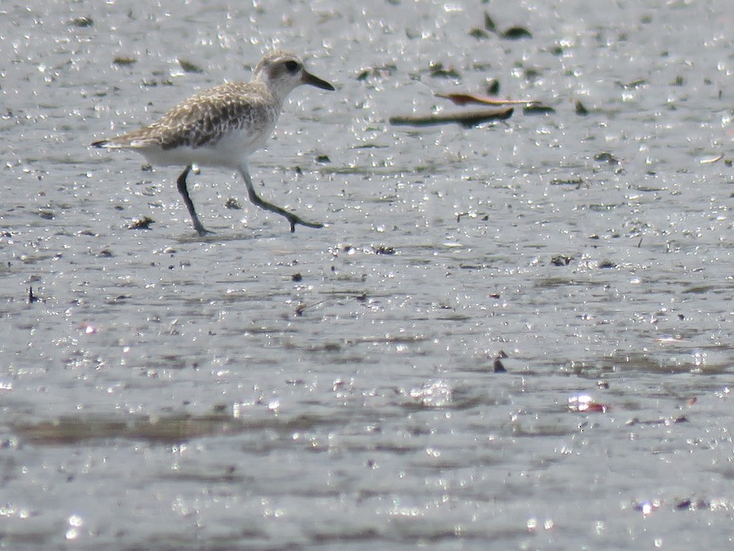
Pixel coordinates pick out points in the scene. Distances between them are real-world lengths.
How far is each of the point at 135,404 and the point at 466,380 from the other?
3.74 ft

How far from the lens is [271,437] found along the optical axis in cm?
473

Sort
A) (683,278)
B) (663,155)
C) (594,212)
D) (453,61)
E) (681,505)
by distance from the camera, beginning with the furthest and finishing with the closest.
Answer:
(453,61)
(663,155)
(594,212)
(683,278)
(681,505)

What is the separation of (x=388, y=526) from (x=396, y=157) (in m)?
6.30

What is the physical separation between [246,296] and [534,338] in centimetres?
132

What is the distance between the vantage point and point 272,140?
10791mm

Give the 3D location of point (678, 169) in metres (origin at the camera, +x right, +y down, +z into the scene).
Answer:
(1.94, -0.66, 9.85)

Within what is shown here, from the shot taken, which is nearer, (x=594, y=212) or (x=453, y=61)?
(x=594, y=212)

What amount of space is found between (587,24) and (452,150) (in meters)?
5.03

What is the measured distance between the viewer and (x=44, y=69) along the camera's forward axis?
41.1ft

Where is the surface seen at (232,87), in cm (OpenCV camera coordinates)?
(-82, -113, 955)

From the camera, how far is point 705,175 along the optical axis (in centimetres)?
966

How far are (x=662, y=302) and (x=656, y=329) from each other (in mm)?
489

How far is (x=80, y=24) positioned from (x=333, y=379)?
955 cm

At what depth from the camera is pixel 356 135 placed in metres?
10.8

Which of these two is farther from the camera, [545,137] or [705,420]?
[545,137]

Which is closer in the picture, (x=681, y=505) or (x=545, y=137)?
(x=681, y=505)

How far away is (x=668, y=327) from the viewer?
6.23m

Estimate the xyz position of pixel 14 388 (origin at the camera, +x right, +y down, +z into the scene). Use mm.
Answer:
(-1160, 370, 5191)

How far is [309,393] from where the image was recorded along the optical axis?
522 cm

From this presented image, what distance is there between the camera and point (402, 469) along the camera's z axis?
4.47m

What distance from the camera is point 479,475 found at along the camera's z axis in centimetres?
443

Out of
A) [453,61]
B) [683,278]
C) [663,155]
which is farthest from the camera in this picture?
[453,61]
